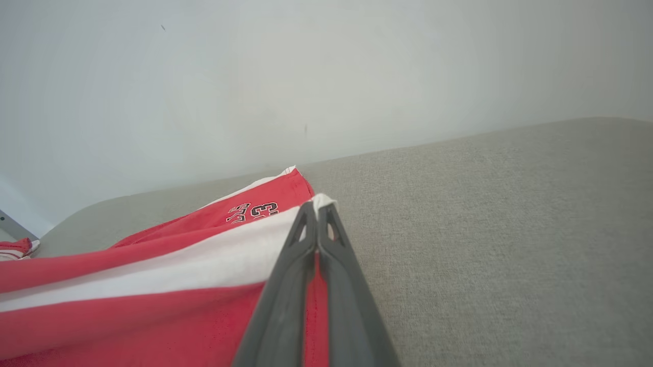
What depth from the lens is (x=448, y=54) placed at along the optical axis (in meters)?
0.390

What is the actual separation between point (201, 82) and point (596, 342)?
0.615m

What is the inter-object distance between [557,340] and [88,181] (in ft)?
3.385

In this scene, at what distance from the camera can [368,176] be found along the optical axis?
1.018ft

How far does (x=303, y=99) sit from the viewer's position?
18.55 inches

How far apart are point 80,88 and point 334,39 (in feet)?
1.911

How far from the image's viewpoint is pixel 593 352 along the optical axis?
12.5 cm

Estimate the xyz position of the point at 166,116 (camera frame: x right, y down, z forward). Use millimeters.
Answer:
(-355, -192, 540)

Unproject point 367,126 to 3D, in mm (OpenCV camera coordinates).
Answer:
(75, -149, 483)

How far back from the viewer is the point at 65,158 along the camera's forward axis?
67.1 cm

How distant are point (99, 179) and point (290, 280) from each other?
910 millimetres

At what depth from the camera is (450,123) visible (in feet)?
1.488

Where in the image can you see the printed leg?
(255, 211)

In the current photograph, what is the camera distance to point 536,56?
0.370 metres

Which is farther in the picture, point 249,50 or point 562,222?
point 249,50

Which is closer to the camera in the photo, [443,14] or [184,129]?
[443,14]

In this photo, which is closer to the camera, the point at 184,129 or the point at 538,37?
the point at 538,37

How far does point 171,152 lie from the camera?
23.55 inches
